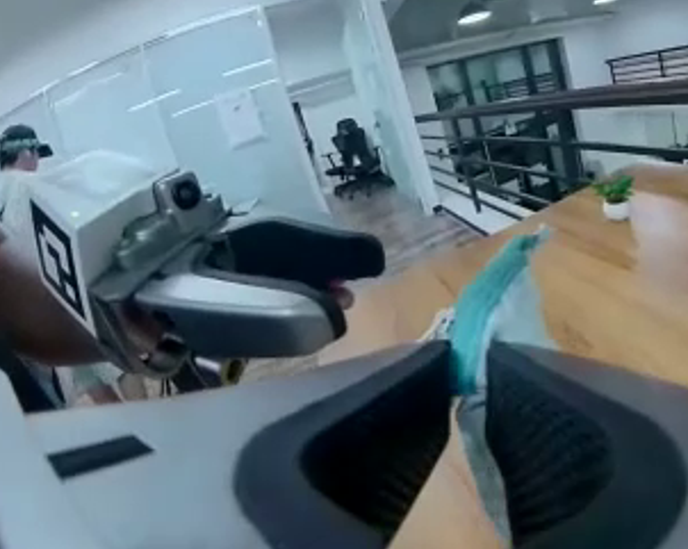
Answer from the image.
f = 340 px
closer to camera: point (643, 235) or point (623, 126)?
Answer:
Point (643, 235).
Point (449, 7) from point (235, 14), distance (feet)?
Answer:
About 11.3 ft.
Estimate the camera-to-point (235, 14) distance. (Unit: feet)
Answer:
About 8.2 ft.
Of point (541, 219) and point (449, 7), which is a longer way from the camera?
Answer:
Point (449, 7).
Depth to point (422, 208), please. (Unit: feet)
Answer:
About 11.2 ft.
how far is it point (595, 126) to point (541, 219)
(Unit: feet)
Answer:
About 21.4 ft.
